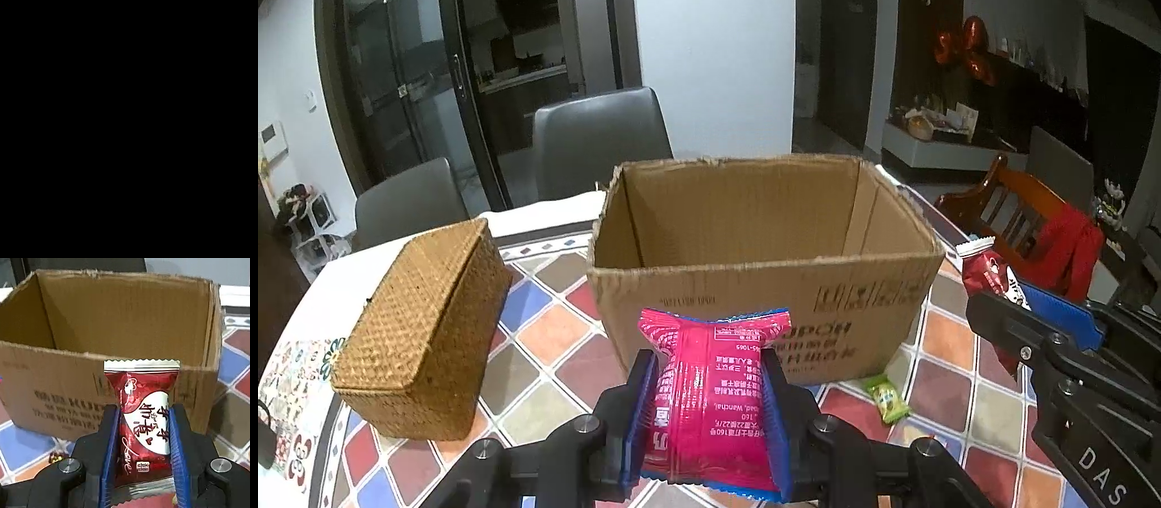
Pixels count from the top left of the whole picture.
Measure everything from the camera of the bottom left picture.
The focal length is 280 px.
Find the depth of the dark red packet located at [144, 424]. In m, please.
0.11 m
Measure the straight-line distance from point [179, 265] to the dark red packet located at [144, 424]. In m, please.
1.37 m
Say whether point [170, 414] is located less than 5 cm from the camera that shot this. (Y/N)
N
